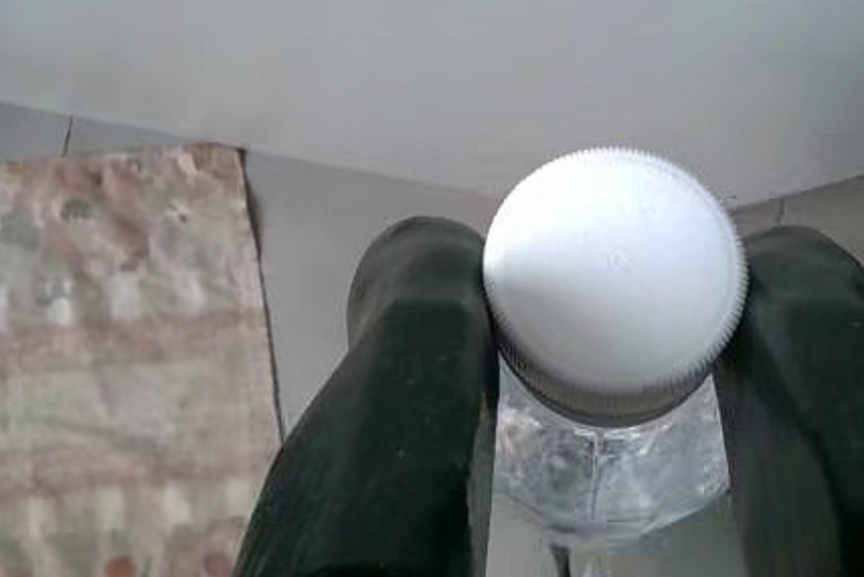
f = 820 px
Input: If the robot was trying to centre the white cap at (x=612, y=252), did its aim overshoot to the right? Answer in JSON.
Output: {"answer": "no"}
Input: Would cropping away the left half of the photo leave the white cap at (x=612, y=252) in it? Answer in JSON.
Output: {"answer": "yes"}
